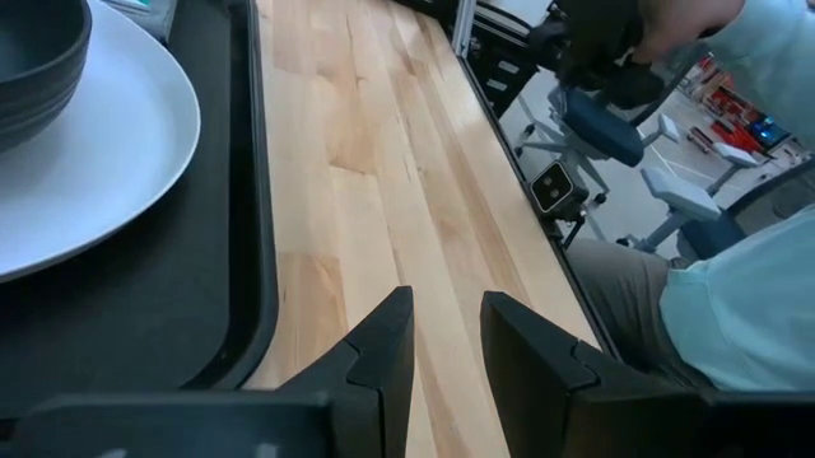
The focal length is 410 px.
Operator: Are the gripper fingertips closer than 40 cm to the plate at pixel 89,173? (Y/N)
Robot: Y
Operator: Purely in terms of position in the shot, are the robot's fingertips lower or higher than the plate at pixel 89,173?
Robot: lower
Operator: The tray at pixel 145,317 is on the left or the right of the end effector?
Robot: left
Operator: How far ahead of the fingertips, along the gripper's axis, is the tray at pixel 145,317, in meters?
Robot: 0.076 m
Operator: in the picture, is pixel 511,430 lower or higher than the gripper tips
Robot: lower
